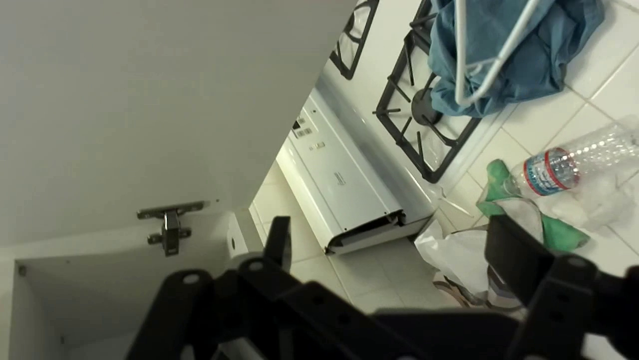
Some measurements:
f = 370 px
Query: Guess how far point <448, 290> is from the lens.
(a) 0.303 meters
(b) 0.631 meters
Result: b
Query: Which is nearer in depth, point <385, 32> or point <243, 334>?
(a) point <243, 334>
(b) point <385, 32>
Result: a
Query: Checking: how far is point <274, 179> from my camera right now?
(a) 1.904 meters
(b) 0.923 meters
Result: b
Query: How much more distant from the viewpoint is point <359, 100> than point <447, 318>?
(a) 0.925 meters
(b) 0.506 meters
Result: a
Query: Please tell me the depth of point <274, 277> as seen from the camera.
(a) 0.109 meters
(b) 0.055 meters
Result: a
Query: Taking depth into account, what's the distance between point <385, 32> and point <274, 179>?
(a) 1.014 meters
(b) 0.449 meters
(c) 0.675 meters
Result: b
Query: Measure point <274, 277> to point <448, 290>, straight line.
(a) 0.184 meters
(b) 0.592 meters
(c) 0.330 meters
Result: b
